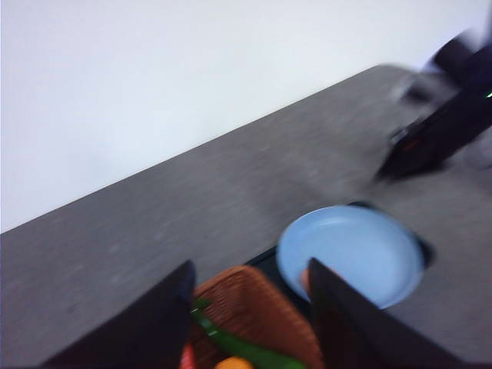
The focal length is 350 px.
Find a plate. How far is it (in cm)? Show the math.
Pixel: (357, 241)
Endpoints: (277, 247), (422, 262)
Apparent size = sqrt((422 - 277)^2 + (262 - 247)^2) = 146 px
Actual size ≈ 22.3 cm
Distance = focal length * actual size / apparent size = 350 * 22.3 / 146 = 53.5 cm
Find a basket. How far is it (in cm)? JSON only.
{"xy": [248, 307], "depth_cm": 48.5}
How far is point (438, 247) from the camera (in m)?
0.56
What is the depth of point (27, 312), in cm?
55.7
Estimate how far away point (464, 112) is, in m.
0.42
